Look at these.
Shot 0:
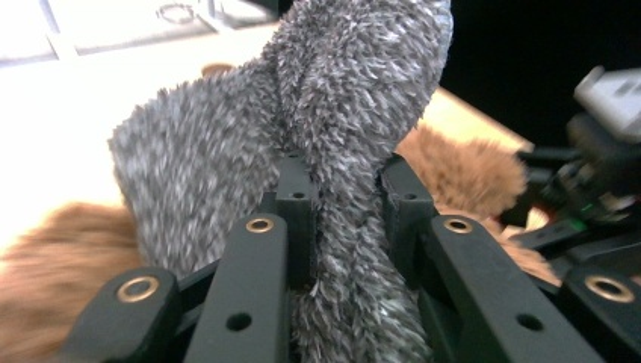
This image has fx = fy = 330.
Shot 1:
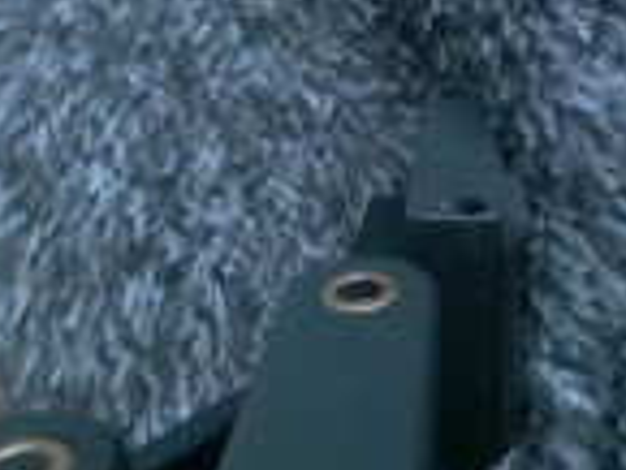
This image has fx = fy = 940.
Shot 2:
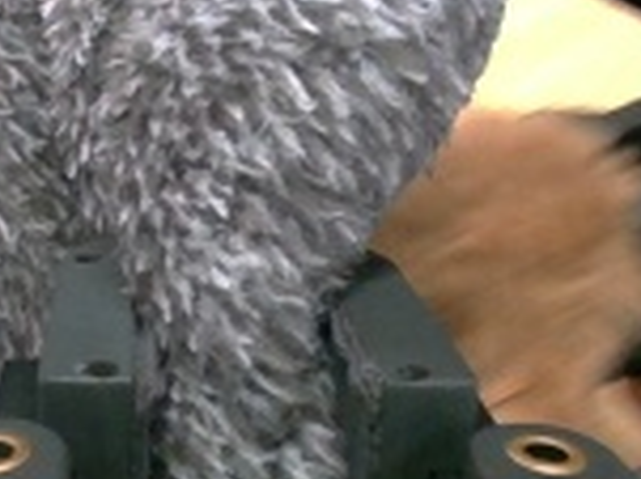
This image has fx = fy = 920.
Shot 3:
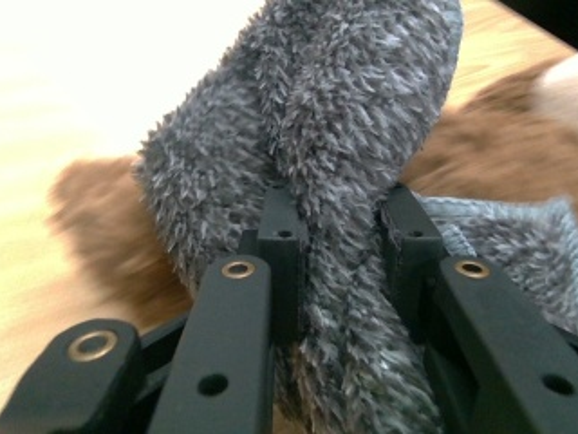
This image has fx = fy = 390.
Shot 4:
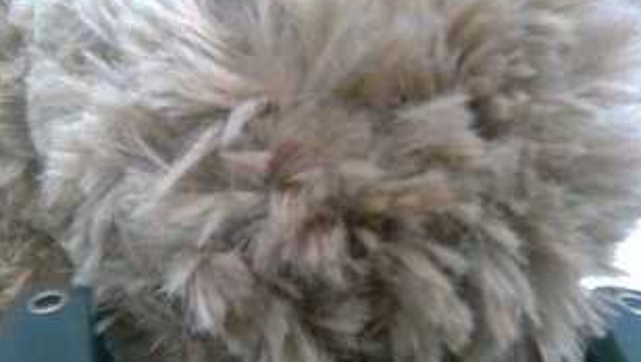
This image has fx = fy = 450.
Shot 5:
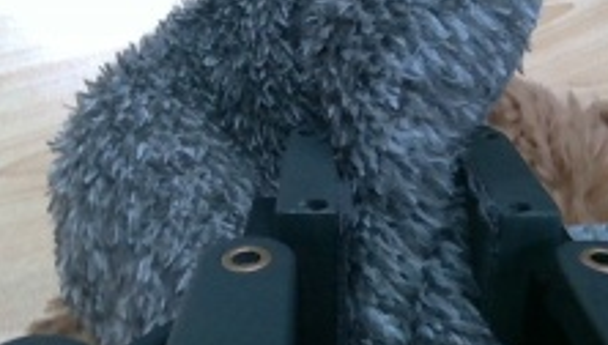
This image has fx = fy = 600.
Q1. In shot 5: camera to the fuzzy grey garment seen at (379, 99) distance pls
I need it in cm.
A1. 9.4 cm

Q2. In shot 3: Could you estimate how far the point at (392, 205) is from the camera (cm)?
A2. 9.4 cm

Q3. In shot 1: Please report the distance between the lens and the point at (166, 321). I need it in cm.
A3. 11.2 cm

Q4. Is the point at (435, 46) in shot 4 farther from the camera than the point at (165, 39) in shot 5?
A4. no

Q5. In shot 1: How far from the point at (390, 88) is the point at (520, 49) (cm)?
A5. 2.9 cm

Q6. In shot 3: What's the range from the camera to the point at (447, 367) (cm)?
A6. 7.1 cm

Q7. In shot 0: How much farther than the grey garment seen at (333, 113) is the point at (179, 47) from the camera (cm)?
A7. 33.5 cm

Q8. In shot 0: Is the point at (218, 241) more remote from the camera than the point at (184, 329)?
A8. yes

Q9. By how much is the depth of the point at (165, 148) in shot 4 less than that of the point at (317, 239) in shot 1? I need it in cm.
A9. 4.4 cm

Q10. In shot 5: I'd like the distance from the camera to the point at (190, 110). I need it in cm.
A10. 12.7 cm

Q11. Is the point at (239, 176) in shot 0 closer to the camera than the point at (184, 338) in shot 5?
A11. no

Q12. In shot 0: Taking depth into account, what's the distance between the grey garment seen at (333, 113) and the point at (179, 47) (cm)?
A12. 41.6 cm

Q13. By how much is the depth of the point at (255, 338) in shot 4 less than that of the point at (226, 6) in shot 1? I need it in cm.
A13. 6.9 cm

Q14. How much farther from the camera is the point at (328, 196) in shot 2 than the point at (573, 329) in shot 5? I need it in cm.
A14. 3.1 cm

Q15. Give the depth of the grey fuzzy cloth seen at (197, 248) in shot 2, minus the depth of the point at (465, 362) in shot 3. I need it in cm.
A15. 2.6 cm

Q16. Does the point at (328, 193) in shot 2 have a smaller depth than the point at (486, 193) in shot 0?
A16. yes

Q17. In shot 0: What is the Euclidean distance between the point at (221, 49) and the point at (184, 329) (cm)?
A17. 44.9 cm

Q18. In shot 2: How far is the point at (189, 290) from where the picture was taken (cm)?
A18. 9.3 cm

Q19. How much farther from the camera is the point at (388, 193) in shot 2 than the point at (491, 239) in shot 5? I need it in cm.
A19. 2.0 cm

